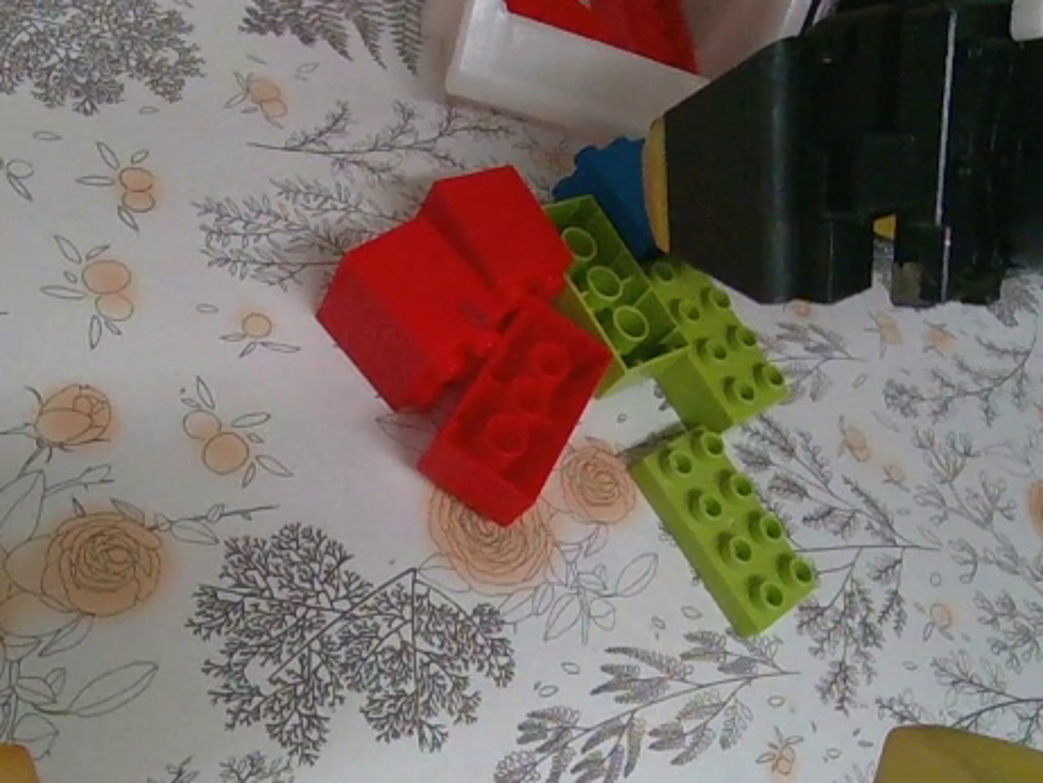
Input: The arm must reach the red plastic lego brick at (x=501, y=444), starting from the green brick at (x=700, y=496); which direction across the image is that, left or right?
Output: Left.
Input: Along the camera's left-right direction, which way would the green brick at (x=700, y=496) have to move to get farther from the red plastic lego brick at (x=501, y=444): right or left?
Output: Right.
